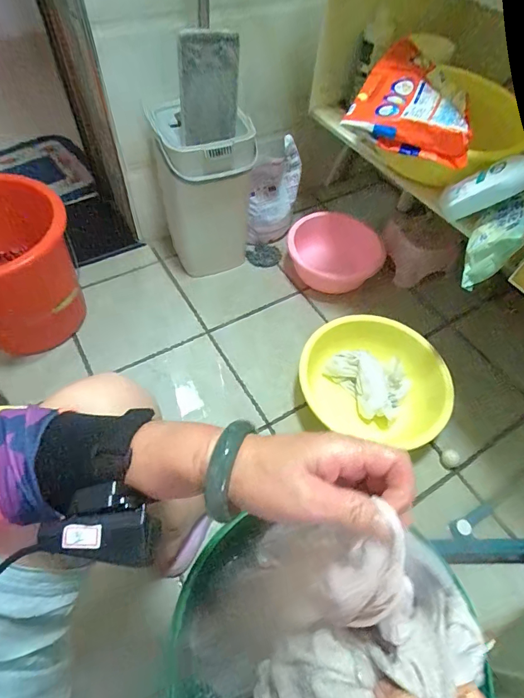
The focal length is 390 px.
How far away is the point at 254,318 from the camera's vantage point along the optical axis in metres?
1.08

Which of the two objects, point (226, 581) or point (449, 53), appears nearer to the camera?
point (226, 581)

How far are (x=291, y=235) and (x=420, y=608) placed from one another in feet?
3.18

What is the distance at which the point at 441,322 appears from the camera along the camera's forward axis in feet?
3.64

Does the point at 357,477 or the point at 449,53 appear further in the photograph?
the point at 449,53

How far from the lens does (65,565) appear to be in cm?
35.5

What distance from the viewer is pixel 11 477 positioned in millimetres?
264

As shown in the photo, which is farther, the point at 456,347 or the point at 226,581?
the point at 456,347

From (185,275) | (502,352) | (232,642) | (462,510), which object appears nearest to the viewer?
(232,642)

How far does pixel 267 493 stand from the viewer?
9.08 inches

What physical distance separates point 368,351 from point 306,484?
738 mm

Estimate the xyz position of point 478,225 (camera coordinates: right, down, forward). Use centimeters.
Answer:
(40.0, -22.9, 72.7)

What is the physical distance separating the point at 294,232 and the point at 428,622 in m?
0.99

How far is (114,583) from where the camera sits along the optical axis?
27.09 inches

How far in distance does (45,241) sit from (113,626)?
2.302 ft

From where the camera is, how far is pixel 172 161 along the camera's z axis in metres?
0.86

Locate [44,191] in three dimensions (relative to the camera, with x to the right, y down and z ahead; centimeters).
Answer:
(-44.5, -32.3, 80.1)

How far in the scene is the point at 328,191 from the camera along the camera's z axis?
1.39m

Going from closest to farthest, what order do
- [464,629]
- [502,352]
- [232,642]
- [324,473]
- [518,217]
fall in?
[324,473]
[464,629]
[232,642]
[518,217]
[502,352]

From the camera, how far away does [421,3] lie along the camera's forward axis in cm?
80.6

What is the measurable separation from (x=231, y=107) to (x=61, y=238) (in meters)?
0.45

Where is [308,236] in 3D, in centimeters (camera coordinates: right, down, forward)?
(13.7, -33.1, 115.7)

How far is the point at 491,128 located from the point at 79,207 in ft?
3.63
